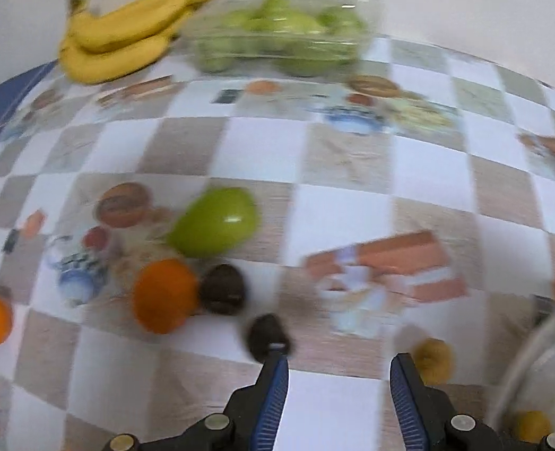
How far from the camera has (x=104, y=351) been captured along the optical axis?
0.584 ft

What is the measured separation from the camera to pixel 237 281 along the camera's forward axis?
0.173 metres

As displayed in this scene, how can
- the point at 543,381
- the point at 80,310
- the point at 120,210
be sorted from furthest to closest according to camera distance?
the point at 120,210
the point at 80,310
the point at 543,381

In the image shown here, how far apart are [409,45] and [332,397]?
37.4 cm

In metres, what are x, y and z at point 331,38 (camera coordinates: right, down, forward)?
(0.039, -0.164, 0.248)

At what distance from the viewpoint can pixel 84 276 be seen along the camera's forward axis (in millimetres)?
205

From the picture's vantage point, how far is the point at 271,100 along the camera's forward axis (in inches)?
10.75

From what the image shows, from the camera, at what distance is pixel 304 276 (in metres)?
0.192

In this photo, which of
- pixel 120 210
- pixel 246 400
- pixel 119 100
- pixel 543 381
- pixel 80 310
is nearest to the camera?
pixel 246 400

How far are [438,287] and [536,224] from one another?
11.4 centimetres

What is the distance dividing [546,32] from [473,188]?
28.1cm

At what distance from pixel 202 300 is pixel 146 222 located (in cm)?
8.6

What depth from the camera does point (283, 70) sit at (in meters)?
0.298

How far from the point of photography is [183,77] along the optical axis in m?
0.312

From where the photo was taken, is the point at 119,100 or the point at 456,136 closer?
the point at 456,136

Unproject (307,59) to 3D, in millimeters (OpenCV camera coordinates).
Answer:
(21, -153, 271)

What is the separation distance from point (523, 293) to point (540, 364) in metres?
0.052

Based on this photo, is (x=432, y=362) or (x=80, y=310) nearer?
(x=432, y=362)

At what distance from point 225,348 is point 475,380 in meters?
0.149

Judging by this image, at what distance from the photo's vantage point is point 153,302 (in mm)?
155

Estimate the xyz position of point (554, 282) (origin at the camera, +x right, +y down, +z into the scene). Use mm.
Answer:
(200, 34, 172)

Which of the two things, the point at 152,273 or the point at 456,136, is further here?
the point at 456,136

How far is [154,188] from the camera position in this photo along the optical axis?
0.775ft
